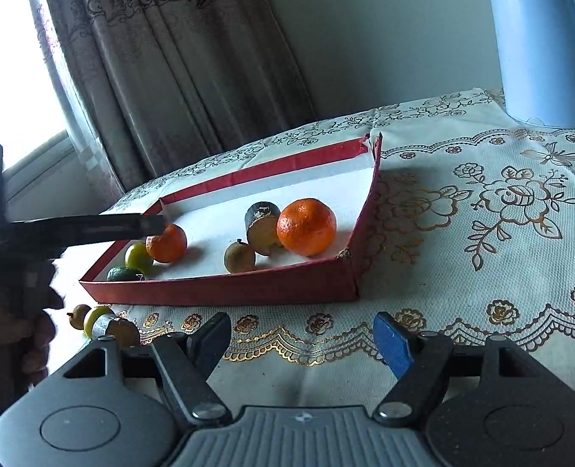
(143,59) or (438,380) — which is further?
(143,59)

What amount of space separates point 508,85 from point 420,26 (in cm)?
71.2

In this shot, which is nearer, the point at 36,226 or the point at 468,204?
the point at 36,226

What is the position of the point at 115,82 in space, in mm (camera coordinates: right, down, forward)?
(-500, -437, 745)

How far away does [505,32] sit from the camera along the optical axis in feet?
0.873

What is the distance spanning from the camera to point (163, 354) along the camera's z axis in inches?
3.15

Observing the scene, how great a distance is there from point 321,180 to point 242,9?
1.125m

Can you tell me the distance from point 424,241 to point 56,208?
3.539 ft

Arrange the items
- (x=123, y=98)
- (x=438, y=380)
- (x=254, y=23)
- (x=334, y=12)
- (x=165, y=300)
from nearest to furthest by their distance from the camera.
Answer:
(x=438, y=380), (x=165, y=300), (x=123, y=98), (x=334, y=12), (x=254, y=23)

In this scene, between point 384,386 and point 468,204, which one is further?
point 468,204

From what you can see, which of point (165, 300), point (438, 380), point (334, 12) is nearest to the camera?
point (438, 380)

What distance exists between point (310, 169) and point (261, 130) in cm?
91.6

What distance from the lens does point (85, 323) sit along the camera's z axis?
235 mm

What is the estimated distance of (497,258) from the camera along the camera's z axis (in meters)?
0.164

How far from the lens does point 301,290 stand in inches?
7.44

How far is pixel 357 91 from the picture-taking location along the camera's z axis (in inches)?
44.59

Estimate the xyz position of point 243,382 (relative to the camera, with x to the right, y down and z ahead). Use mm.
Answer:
(-26, 85, 165)

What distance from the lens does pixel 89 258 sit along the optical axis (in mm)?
481

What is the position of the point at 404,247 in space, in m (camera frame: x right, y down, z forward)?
(0.080, 0.010, 0.208)

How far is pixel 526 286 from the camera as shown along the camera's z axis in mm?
137

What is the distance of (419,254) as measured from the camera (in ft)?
0.645

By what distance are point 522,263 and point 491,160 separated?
0.151 meters

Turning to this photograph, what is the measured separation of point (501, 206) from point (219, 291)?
21.5cm
